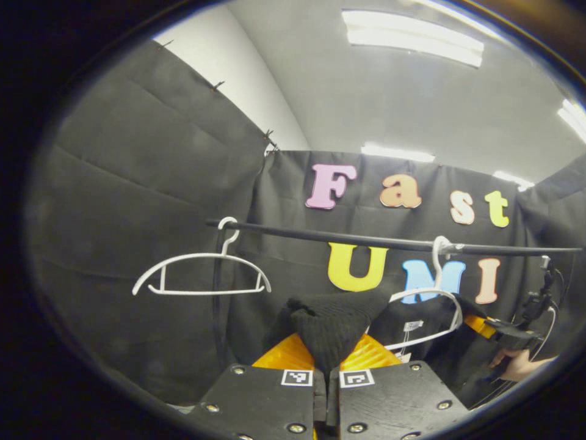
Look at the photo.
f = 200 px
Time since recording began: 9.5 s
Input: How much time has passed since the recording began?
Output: 9.5 seconds have passed since the recording began.
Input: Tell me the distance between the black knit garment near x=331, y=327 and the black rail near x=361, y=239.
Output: 24.0 centimetres
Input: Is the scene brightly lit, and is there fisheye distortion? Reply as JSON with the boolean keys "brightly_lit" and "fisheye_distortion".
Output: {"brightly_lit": true, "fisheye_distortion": true}
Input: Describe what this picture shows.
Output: A gripper holds a dark knit item near a black rail with white hangers, in front of black curtains decorated with colourful letters spelling "Fast UMI".
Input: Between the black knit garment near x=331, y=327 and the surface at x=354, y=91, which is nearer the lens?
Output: the black knit garment near x=331, y=327
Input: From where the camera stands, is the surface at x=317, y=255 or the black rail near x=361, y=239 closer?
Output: the black rail near x=361, y=239
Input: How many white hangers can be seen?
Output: Two hangers
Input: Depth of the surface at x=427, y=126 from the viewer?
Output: 182.1 centimetres
